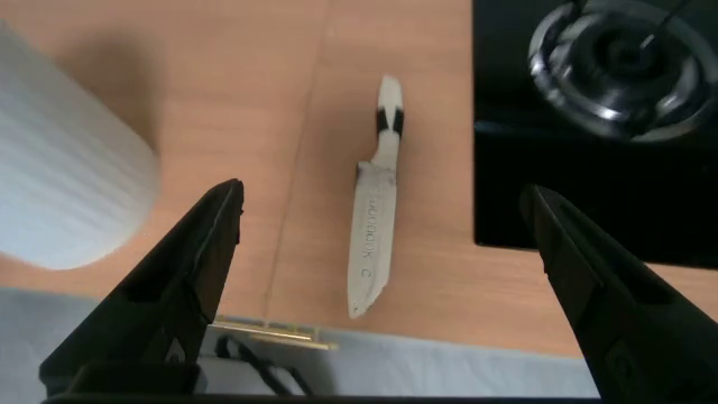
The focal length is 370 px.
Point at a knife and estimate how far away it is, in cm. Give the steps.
Location: (377, 219)
Endpoints: (354, 196), (396, 199)
Size in the image = √((396 − 354)² + (199 − 196)²) = 42 px
Actual size ≈ 4.6 cm
Depth = focal length × actual size ÷ size in the image = 370 × 4.6 ÷ 42 = 40.5 cm
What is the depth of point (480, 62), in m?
0.49
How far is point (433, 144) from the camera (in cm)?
44.0
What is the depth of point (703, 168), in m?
0.42
